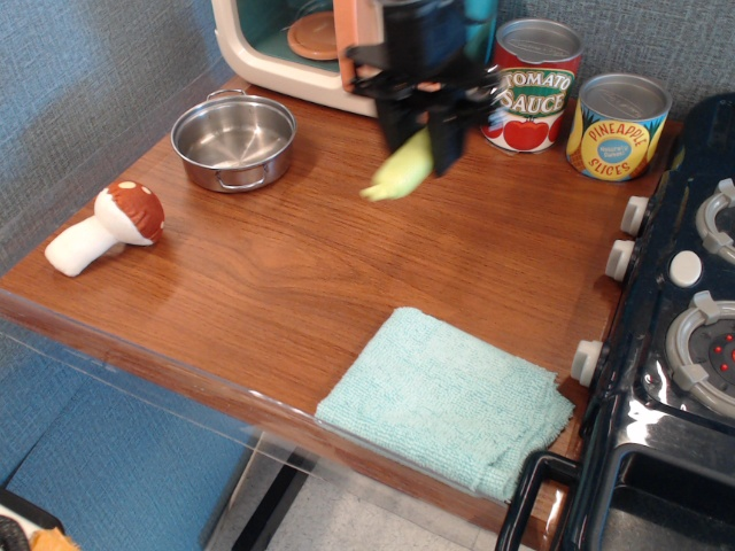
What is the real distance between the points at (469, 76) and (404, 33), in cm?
4.1
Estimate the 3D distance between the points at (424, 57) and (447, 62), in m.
0.022
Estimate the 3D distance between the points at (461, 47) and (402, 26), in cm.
4.6
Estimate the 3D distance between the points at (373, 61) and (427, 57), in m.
0.042
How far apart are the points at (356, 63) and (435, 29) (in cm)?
6.5
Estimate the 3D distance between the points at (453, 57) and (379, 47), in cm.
4.7
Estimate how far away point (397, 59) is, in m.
0.381
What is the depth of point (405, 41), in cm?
36.9
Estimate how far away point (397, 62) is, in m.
0.383
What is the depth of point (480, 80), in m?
0.369
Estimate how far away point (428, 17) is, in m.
0.356
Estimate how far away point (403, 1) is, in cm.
34.6
